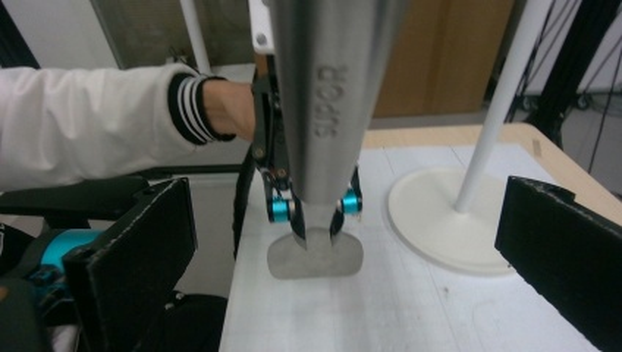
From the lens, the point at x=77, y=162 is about 35.4 cm away.
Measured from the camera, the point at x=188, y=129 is 31.6 cm away.
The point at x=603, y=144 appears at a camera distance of 172.2 cm.
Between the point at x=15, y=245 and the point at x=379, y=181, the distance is 55.4 cm.
